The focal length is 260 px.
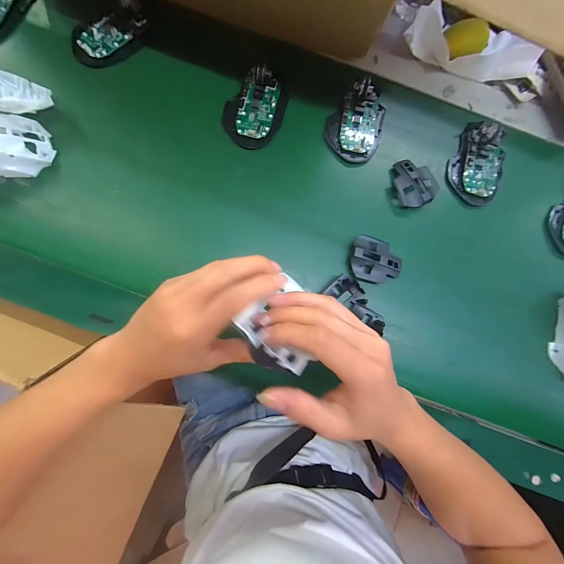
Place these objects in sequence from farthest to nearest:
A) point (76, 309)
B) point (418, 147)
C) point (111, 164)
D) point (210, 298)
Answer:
1. point (418, 147)
2. point (111, 164)
3. point (76, 309)
4. point (210, 298)

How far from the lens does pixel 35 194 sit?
0.316 m

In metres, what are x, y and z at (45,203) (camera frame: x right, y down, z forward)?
(-0.281, -0.093, 0.315)

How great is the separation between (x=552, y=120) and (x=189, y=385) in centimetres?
69.5

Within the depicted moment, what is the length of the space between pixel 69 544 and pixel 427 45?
751 millimetres

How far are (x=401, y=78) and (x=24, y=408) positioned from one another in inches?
22.14

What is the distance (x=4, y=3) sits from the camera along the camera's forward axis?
342 millimetres

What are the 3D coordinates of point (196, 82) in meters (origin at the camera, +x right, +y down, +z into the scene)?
(-0.125, -0.292, 0.388)

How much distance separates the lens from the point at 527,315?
36.8cm

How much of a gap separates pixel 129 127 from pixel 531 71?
1.798 feet

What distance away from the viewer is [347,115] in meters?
0.349

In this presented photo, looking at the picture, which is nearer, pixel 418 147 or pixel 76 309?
pixel 76 309

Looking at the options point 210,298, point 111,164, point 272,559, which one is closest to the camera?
point 210,298

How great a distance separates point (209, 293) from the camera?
0.585 feet

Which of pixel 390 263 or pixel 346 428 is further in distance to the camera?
pixel 390 263

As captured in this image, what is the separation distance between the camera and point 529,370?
0.359 metres

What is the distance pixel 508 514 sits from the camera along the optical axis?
9.72 inches

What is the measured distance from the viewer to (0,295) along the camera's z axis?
0.302 metres

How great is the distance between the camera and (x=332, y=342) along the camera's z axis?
0.171 m

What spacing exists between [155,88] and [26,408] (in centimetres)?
40.6

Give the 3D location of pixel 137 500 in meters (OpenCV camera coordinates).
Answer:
(-0.186, 0.281, 0.340)

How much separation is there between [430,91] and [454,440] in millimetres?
443

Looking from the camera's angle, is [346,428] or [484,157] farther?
[484,157]
